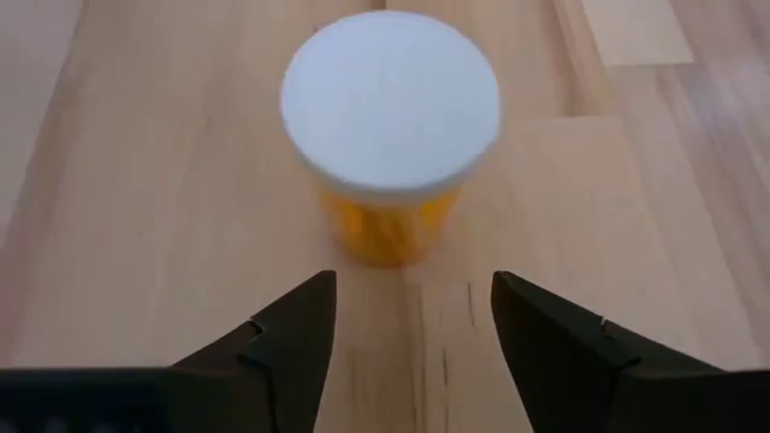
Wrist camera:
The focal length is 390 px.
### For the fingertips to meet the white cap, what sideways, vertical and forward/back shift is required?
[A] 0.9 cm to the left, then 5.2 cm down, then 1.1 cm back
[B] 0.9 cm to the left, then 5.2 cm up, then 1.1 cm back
[B] 0.9 cm to the left, then 5.2 cm up, then 1.1 cm back

